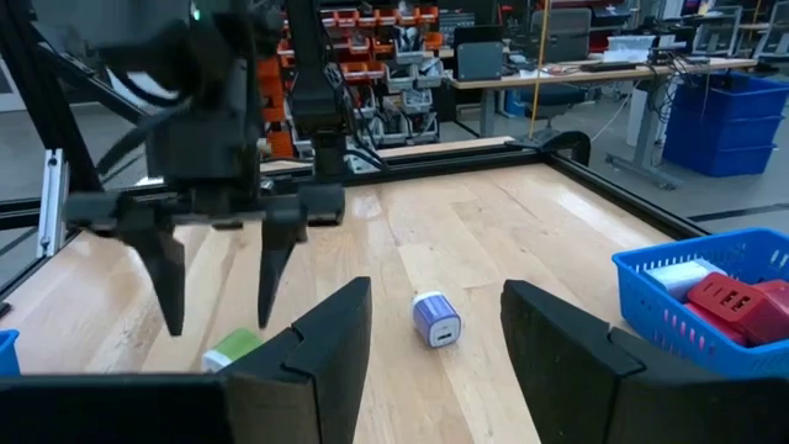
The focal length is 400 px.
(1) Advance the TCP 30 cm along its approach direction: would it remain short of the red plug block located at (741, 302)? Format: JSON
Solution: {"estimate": false}
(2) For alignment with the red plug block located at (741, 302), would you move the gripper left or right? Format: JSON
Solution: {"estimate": "right"}
